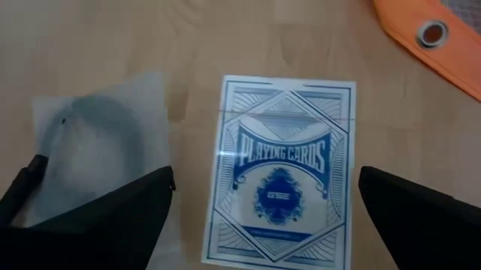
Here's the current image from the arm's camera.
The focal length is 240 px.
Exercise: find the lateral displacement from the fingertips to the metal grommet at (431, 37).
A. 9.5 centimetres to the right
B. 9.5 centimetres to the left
A
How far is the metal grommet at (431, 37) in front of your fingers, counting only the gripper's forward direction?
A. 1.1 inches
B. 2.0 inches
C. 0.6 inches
B
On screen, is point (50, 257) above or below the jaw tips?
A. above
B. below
B
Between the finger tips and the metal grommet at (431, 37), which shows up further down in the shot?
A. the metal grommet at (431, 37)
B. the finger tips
B
